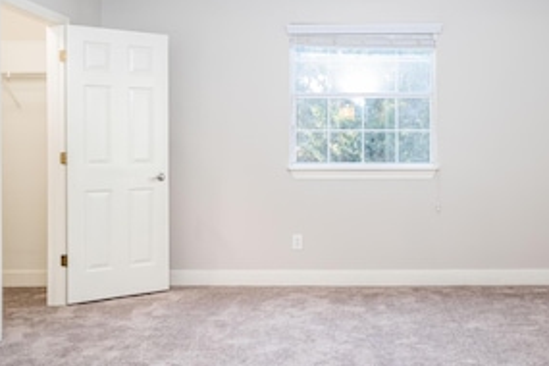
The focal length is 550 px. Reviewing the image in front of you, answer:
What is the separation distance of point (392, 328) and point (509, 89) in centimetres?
231

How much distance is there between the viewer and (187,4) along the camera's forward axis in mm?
4849

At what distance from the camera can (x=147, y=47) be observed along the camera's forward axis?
15.0 feet

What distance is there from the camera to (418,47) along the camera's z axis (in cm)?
447

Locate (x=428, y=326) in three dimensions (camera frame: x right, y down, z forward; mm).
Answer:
(969, 897, 3296)

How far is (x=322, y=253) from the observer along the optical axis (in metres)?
4.62

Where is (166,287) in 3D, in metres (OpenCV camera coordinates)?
(-0.81, 0.85, 4.63)

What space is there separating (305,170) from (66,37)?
77.0 inches

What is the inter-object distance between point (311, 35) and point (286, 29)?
21cm

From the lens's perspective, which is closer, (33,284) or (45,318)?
(45,318)

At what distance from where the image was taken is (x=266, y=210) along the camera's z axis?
470 cm

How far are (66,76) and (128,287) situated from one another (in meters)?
1.60

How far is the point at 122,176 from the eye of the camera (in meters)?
4.47

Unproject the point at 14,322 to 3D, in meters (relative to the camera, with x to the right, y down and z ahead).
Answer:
(-1.62, 0.91, 3.93)

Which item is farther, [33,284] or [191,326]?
[33,284]

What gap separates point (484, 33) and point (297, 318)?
108 inches

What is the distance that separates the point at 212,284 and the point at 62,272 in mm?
1099

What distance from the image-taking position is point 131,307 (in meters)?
4.16

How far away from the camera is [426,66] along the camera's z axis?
177 inches

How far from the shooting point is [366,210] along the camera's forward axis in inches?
179
